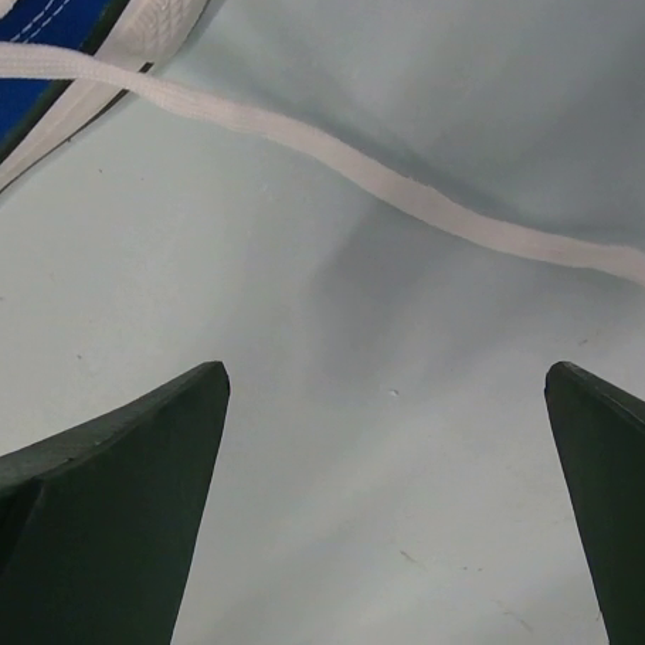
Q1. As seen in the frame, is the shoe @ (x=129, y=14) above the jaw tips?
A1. Yes.

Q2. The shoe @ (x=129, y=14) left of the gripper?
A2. yes

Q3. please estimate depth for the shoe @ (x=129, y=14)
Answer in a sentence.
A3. Measured from the camera, the shoe @ (x=129, y=14) is 15.0 cm away.

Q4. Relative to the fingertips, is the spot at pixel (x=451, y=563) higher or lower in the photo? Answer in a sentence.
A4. In the photo, the spot at pixel (x=451, y=563) appears lower than the fingertips.

